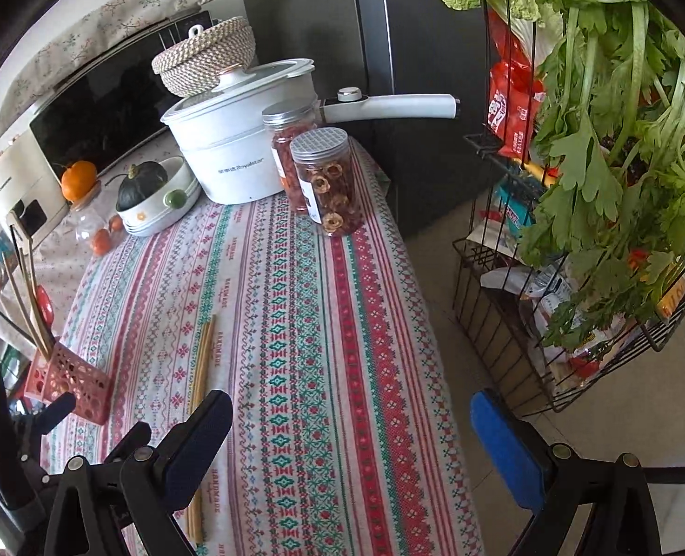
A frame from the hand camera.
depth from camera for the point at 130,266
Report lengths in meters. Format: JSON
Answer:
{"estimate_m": 0.375}
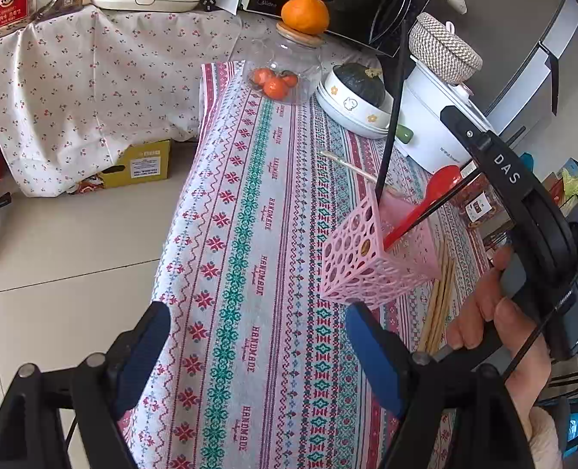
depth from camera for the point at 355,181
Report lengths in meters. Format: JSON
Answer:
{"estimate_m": 0.373}
